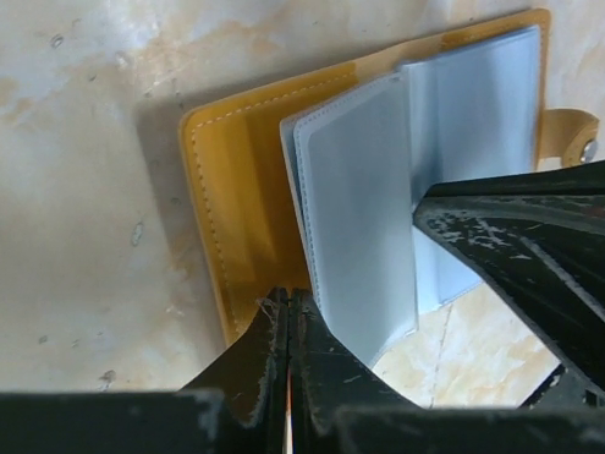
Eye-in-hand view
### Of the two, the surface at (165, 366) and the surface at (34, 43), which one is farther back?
the surface at (165, 366)

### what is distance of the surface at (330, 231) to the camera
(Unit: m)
about 0.151 metres

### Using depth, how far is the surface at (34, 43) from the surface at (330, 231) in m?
about 0.087 metres

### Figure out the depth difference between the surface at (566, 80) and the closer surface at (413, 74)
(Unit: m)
about 0.064 metres

